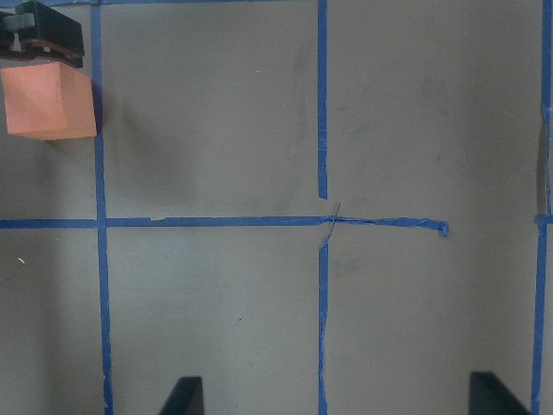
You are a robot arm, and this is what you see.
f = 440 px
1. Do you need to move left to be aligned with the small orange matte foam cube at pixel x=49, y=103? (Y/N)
Y.
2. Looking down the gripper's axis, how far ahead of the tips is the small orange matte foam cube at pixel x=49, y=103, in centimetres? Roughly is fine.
27 centimetres.
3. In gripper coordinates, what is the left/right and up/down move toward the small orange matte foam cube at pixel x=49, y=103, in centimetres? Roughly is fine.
25 centimetres to the left; 15 centimetres up.
